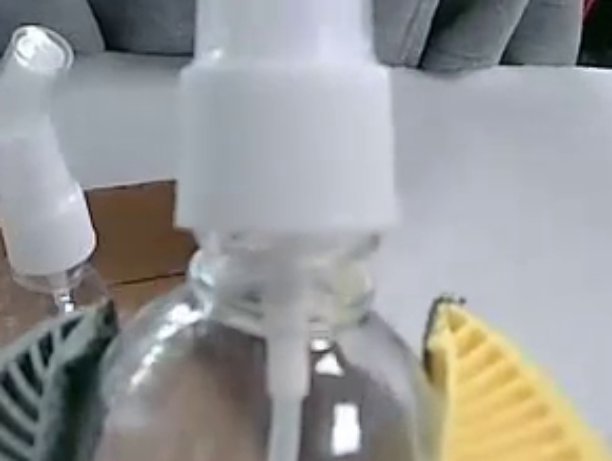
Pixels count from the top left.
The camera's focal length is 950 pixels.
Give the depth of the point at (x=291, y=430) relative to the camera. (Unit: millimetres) Around 99 mm
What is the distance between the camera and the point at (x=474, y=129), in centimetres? Around 54.9 cm
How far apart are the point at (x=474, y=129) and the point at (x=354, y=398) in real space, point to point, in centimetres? Around 46.3 cm
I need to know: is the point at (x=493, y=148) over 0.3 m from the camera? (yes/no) Yes
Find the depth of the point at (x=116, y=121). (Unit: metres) Around 0.492 m
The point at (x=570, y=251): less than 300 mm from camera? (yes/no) No
